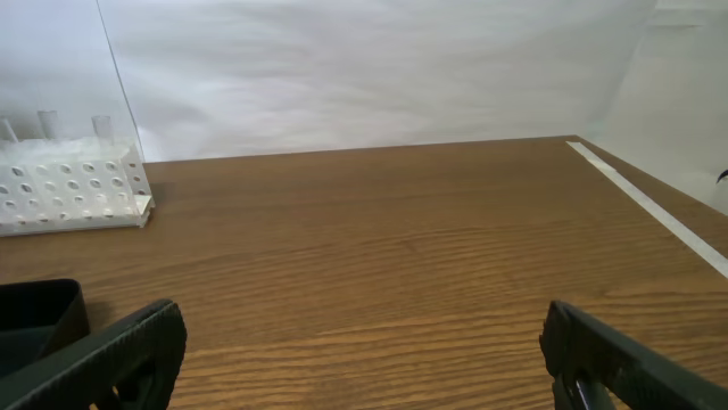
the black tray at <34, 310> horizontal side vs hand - Left.
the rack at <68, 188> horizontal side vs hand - Left.
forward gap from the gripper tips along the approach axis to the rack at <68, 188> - 258 mm.
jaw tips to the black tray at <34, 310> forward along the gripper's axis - 118 mm.
